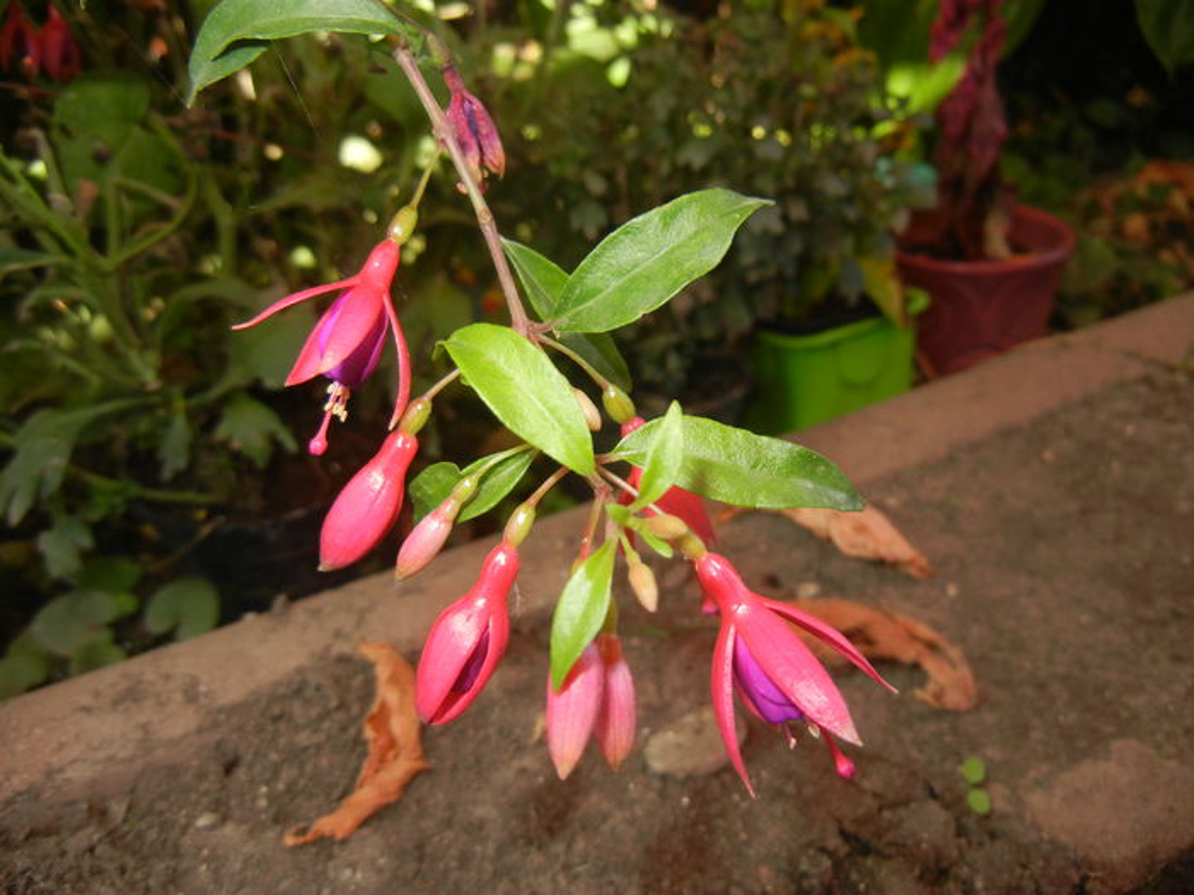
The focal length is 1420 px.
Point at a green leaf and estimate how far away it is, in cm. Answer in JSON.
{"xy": [747, 467], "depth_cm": 28.3}
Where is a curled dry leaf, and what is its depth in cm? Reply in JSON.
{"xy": [382, 749], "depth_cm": 38.9}
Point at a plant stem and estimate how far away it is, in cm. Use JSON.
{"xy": [469, 190], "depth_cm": 28.5}
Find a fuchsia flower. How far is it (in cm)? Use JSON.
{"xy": [773, 664], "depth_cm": 26.8}
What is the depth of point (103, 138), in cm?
48.0
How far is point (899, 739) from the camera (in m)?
0.396
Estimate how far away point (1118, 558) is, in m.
0.468
